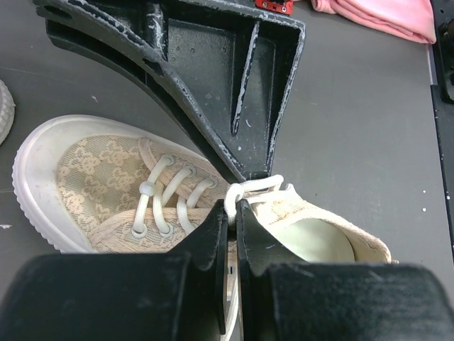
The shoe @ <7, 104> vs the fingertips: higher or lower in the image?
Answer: higher
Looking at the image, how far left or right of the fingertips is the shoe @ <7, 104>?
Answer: left 15.9 centimetres
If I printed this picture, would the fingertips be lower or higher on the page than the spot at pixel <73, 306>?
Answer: higher
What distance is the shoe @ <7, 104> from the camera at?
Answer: approx. 19.3 centimetres
